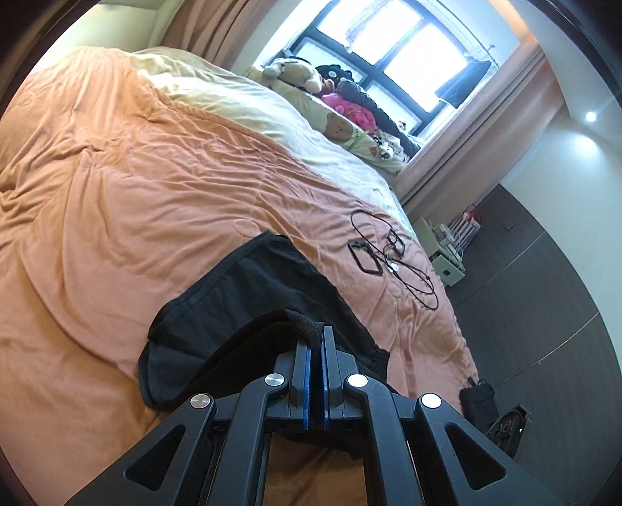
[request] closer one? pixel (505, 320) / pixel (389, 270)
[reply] pixel (389, 270)
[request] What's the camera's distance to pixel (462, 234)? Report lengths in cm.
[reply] 159.2
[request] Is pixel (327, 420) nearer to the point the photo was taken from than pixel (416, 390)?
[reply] yes
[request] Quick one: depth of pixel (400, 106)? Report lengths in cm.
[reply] 188.9
